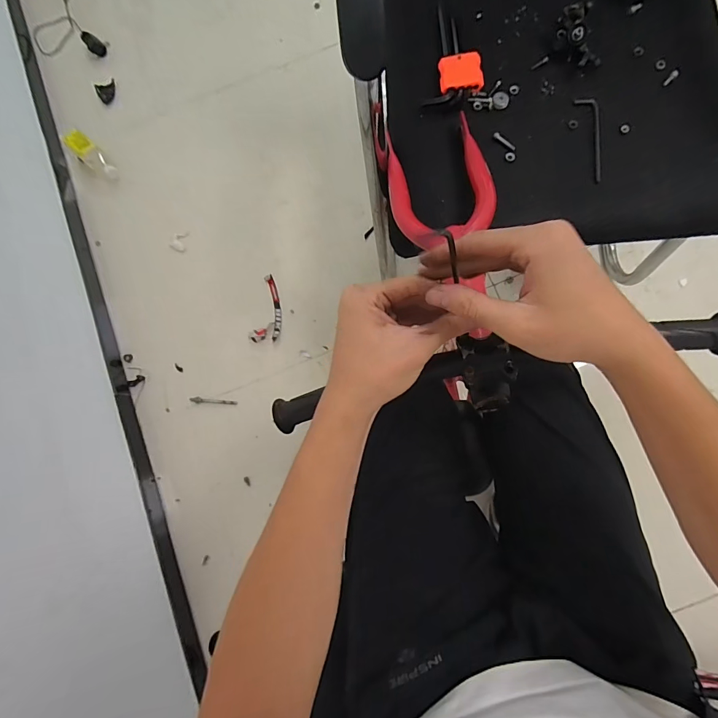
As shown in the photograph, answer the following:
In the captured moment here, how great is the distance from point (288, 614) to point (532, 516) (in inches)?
11.06

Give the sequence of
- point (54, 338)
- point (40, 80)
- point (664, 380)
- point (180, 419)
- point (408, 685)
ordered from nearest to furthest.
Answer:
point (664, 380) → point (408, 685) → point (54, 338) → point (180, 419) → point (40, 80)

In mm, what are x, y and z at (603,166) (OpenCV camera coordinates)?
(312, -245, 470)

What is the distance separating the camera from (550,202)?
475 mm

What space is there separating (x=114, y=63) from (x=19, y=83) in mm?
239

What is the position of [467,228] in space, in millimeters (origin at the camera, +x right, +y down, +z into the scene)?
(122, -146, 428)

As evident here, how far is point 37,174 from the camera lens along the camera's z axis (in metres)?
1.016

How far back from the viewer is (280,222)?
100.5 cm

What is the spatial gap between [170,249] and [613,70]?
0.996 metres

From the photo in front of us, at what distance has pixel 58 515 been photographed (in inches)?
25.82

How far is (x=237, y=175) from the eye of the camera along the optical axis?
3.455 ft

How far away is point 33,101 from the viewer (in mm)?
1094

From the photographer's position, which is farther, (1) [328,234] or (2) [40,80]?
(2) [40,80]

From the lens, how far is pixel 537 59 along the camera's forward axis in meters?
0.508

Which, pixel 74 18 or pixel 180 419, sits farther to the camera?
pixel 74 18

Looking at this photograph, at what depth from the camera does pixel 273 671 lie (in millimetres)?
253

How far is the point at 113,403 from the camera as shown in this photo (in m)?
0.954

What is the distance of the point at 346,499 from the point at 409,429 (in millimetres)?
169

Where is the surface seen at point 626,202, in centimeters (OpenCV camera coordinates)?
(33.5, -19.5, 45.8)

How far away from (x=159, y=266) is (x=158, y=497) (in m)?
0.562

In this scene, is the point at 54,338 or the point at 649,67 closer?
the point at 649,67

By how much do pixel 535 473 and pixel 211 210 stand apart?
98.7 cm

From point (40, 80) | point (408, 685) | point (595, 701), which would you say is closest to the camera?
point (595, 701)
